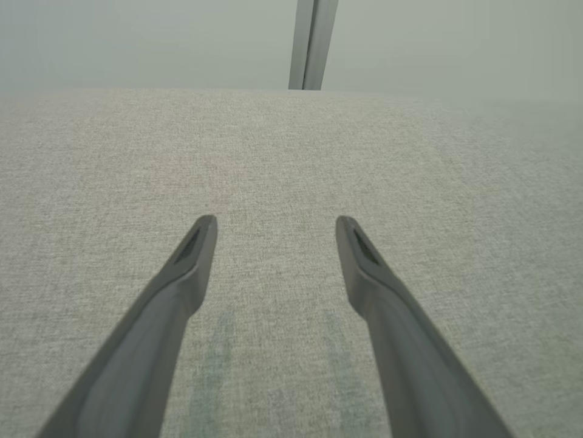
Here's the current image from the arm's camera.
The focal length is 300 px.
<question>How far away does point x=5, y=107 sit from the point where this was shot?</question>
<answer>Maybe 9.7in.</answer>
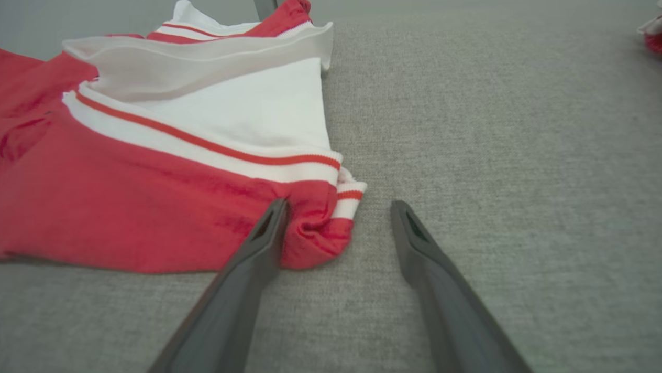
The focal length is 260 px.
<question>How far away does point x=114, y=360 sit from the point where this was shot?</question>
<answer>Maybe 3.2in.</answer>
